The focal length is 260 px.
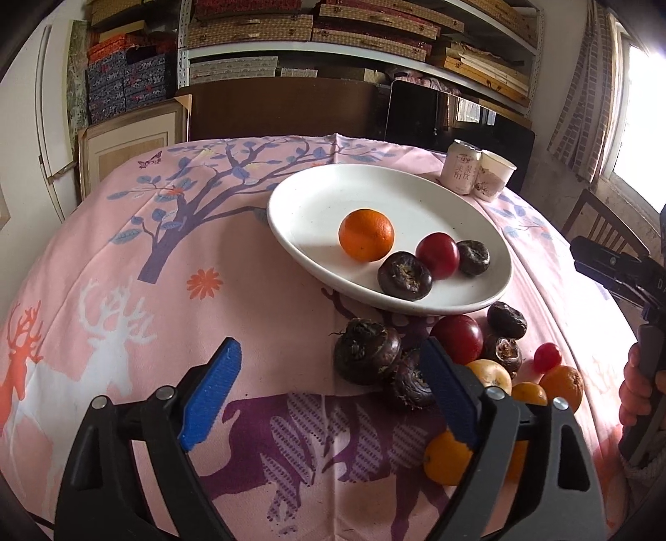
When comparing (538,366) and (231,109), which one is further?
(231,109)

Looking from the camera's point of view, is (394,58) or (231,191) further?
(394,58)

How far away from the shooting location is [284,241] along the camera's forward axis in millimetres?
181

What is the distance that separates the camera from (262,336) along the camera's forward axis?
0.546ft

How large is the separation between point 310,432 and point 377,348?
6.2cm

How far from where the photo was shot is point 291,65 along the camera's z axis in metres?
0.913

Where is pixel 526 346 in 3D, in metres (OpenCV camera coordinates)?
(0.182, 0.066, 0.178)

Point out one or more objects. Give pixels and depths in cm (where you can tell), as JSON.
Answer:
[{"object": "small red tomato", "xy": [547, 356]}, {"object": "white plate", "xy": [316, 195], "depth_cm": 28.7}, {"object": "wooden chair", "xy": [603, 227]}, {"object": "red plum", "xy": [437, 255], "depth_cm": 19.4}, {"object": "paper cup", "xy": [495, 175], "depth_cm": 35.4}, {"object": "drink can", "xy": [460, 172], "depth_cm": 37.0}]

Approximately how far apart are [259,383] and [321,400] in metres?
0.039

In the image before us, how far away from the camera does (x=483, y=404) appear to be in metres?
0.064

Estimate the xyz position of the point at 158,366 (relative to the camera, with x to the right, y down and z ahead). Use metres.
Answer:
(-0.114, 0.062, 0.136)

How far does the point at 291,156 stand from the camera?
1.355 ft

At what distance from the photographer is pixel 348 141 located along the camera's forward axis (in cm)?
51.4

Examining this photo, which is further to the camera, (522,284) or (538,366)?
(522,284)

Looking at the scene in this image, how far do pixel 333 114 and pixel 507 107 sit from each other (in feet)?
3.500

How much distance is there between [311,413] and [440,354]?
8.5 centimetres

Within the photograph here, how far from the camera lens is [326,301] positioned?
195 millimetres

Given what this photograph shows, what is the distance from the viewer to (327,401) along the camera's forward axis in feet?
0.458
